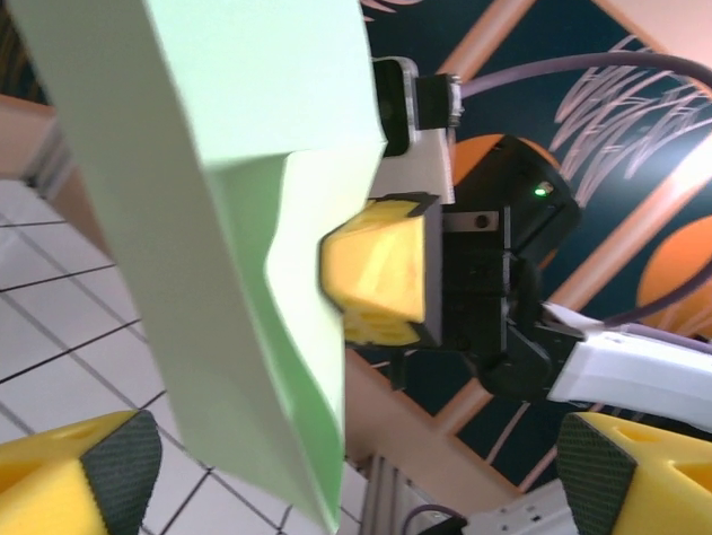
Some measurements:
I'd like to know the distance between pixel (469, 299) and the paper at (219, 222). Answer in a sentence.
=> The distance is about 125 mm.
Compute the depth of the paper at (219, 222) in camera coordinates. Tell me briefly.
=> About 97 mm.
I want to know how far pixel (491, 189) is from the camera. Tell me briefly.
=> 259 mm, roughly.
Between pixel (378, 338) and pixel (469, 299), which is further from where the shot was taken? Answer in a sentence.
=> That would be pixel (469, 299).
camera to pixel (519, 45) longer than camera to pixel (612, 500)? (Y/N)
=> Y.
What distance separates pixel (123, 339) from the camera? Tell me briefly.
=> Around 551 mm.
